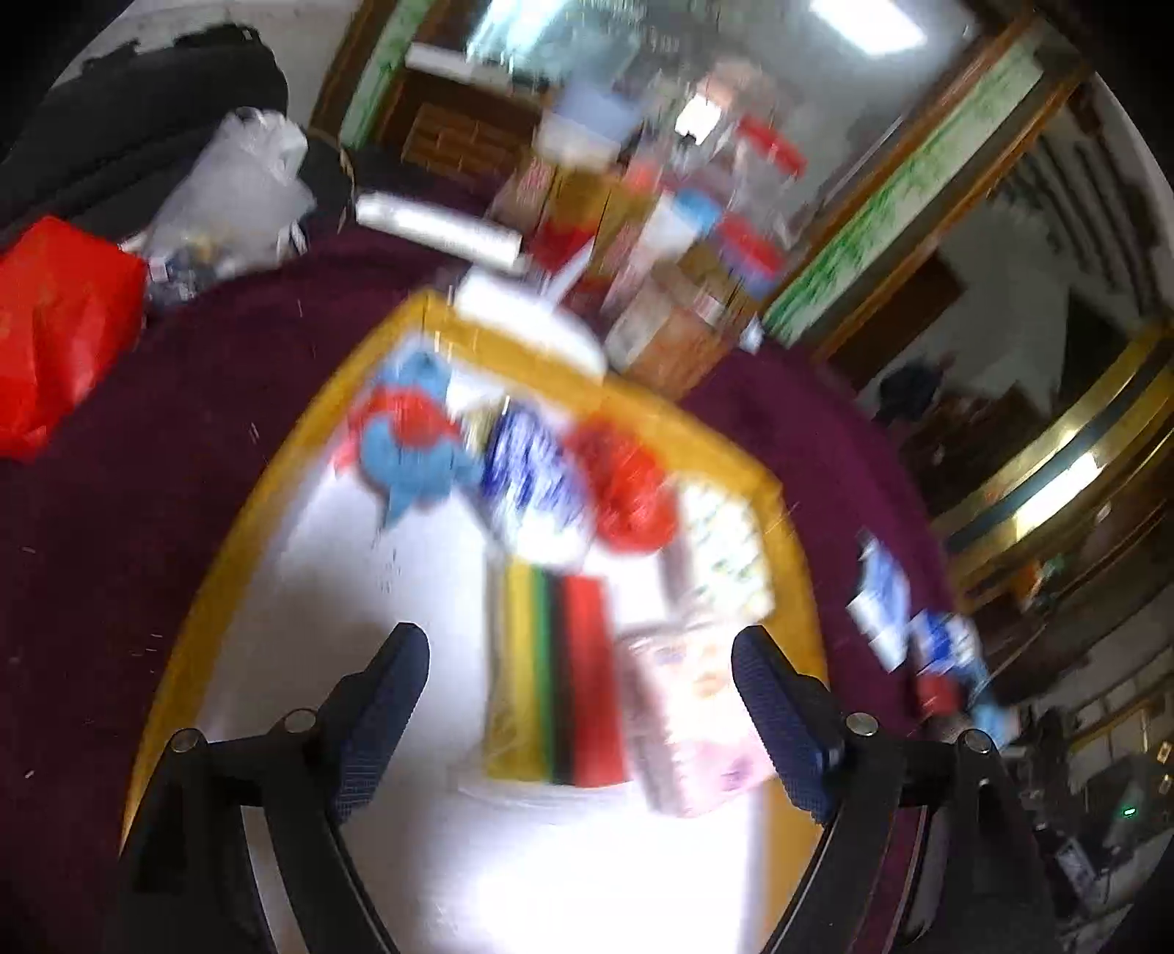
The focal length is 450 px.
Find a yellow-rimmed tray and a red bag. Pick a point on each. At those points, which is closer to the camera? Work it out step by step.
Yellow-rimmed tray: at (784, 836), depth ≈ 15.0 cm
Red bag: at (633, 498), depth ≈ 19.9 cm
Compare the depths: 15.0 < 19.9
Closer to the camera: yellow-rimmed tray
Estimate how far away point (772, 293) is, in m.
0.265
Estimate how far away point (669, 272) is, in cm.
26.8
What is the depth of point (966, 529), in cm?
166.9
